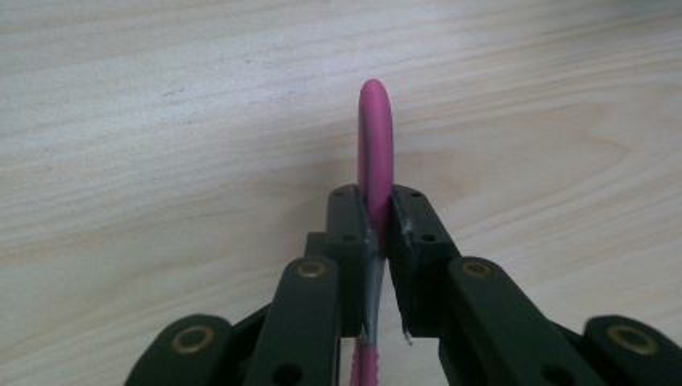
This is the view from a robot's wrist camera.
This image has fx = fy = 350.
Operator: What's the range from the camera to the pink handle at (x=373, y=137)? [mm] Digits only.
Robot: 94
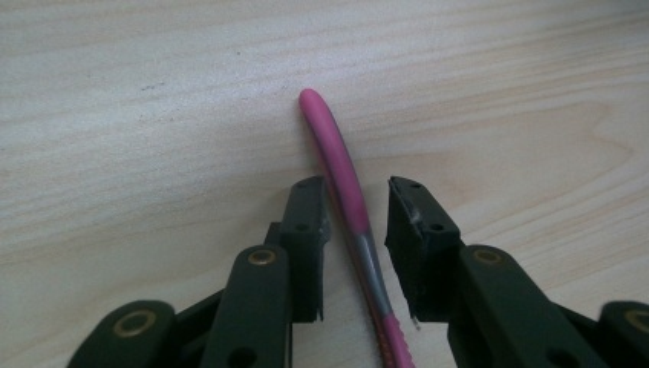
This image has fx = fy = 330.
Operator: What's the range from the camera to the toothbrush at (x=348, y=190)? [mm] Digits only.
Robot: 91
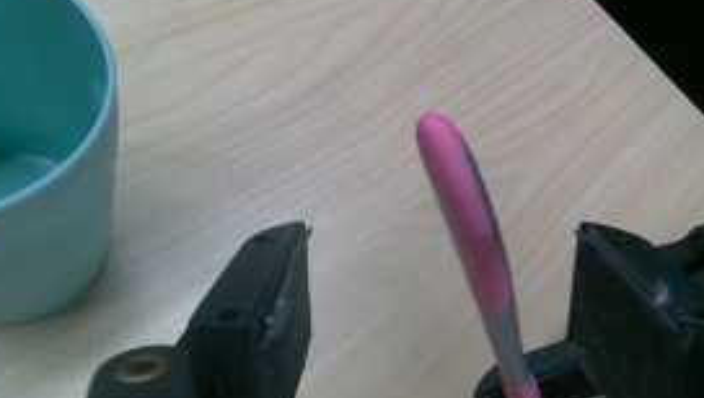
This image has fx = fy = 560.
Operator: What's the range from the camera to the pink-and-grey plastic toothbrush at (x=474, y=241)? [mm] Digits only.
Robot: 107
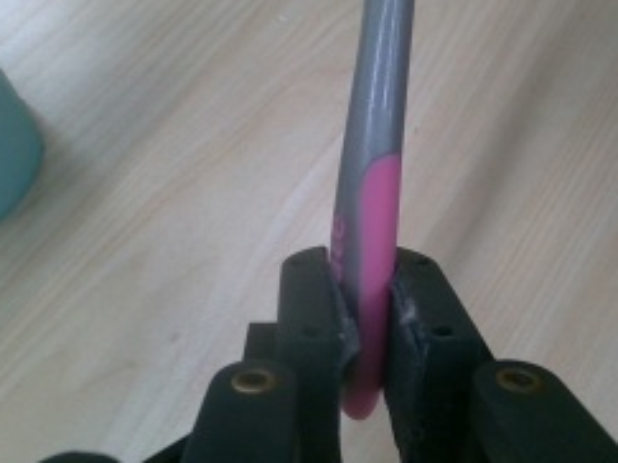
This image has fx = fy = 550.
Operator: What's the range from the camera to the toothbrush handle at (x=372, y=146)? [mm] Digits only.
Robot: 74
